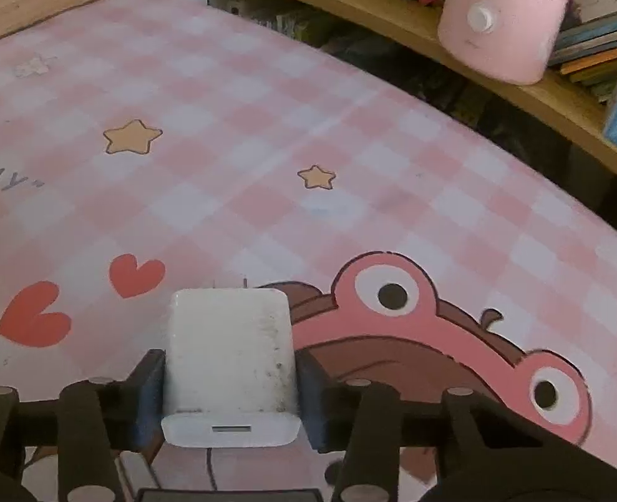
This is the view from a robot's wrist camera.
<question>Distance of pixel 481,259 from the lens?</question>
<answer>23.3 centimeters.</answer>
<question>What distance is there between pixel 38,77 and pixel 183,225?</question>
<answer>19.9 centimeters.</answer>
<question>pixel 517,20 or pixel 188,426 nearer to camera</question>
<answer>Pixel 188,426.</answer>
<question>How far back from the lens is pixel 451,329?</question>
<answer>20.2 centimeters.</answer>
